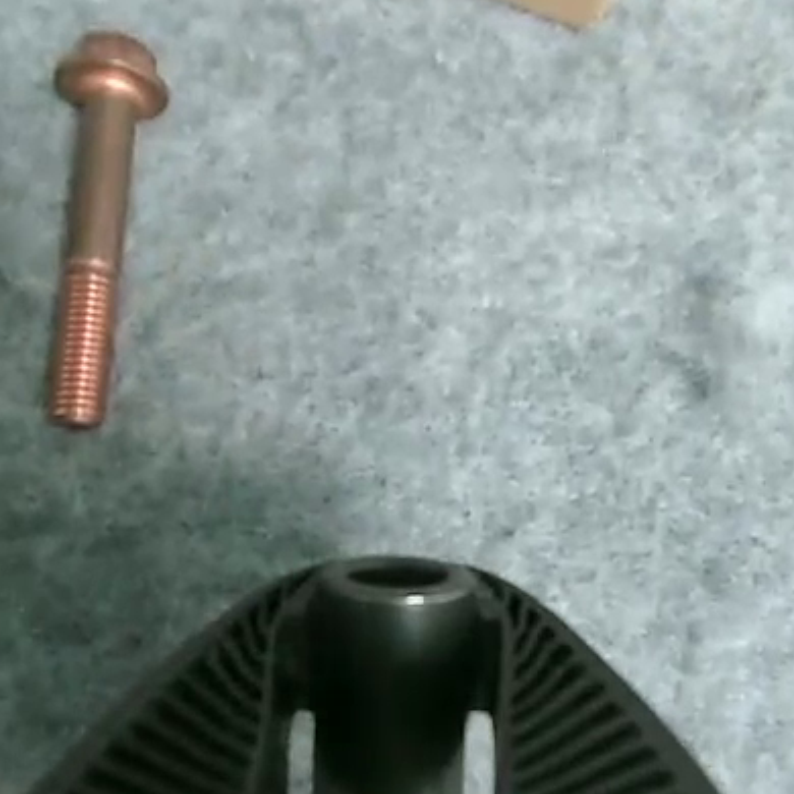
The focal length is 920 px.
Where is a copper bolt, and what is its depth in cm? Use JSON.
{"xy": [108, 80], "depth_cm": 17.0}
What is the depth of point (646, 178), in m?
0.185
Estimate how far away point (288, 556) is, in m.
0.158
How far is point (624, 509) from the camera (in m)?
0.164
